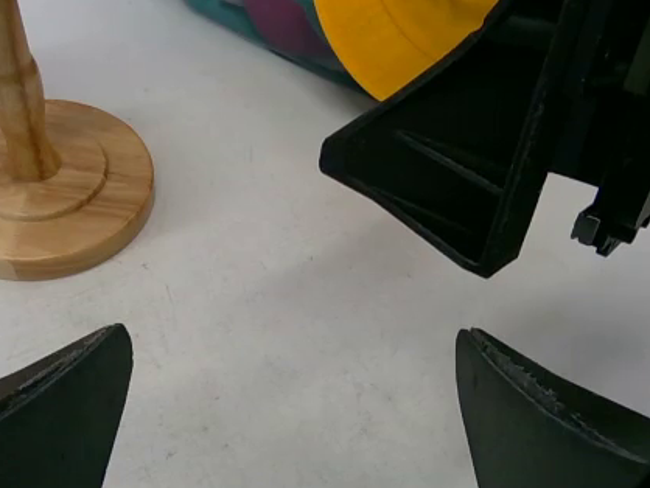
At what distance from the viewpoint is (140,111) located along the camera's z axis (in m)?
0.504

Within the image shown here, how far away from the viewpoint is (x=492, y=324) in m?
0.437

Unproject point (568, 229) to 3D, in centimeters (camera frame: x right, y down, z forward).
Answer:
(20.3, -1.2, 51.3)

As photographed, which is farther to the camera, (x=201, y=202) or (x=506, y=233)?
(x=201, y=202)

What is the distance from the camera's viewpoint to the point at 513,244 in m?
0.170

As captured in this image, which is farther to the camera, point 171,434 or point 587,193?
point 587,193

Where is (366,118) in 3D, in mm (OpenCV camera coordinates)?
(13, -40, 199)

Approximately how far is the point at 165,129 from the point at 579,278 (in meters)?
0.350

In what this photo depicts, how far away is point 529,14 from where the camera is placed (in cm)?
15.5

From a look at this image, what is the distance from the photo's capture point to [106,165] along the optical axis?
0.429m

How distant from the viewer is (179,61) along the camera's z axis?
553 millimetres

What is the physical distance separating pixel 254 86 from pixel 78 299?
0.259 meters

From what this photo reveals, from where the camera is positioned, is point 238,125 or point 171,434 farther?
point 238,125

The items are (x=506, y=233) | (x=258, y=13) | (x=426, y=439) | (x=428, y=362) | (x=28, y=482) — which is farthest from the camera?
(x=258, y=13)

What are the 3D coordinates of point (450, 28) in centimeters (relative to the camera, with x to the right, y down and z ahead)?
(9.2, -15.9, 45.7)

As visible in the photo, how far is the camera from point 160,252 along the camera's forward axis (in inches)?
16.55

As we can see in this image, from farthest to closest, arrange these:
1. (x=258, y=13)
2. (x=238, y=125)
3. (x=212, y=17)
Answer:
(x=212, y=17)
(x=258, y=13)
(x=238, y=125)

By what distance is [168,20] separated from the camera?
58.8cm

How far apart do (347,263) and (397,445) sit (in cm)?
13.7

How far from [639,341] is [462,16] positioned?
0.272 m

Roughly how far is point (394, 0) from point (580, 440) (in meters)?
0.443

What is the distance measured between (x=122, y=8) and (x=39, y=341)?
1.183ft

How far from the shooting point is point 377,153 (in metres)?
0.200
